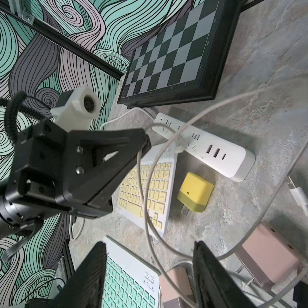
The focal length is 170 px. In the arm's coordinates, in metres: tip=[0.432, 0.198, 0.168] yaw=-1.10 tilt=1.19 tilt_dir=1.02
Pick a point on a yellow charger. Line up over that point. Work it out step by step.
Yellow charger: at (194, 192)
Spot straight below the gripper: (258, 247)
Offset right in the image ≈ -0.072 m
Offset up in the image ≈ 0.067 m
Image right, in the arm's axes = (cos(yaw), sin(yaw)) = (cos(-1.10), sin(-1.10)) = (0.454, -0.891)
Image up, in the arm's axes = (-sin(yaw), cos(yaw)) = (0.891, 0.454)
Move = offset right · image right + offset up · image up = -0.072 · (0.454, -0.891) + 0.067 · (0.891, 0.454) = (0.027, 0.095) m
Target = tip + move = (0.432, 0.198) + (0.027, 0.095) = (0.459, 0.293) m
Distance to move = √(0.027² + 0.095²) = 0.099 m
Lined up to begin with (within 0.02 m)? 0.099 ≥ 0.02, so no
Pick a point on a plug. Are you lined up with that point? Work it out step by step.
Plug: at (180, 147)
Spot straight below the gripper: (258, 247)
Offset right in the image ≈ -0.087 m
Offset up in the image ≈ 0.138 m
Image right, in the arm's axes = (cos(yaw), sin(yaw)) = (cos(-1.10), sin(-1.10)) = (0.454, -0.891)
Image up, in the arm's axes = (-sin(yaw), cos(yaw)) = (0.891, 0.454)
Move = offset right · image right + offset up · image up = -0.087 · (0.454, -0.891) + 0.138 · (0.891, 0.454) = (0.083, 0.140) m
Target = tip + move = (0.432, 0.198) + (0.083, 0.140) = (0.515, 0.338) m
Distance to move = √(0.083² + 0.140²) = 0.163 m
Lined up (within 0.02 m)? 0.163 ≥ 0.02, so no
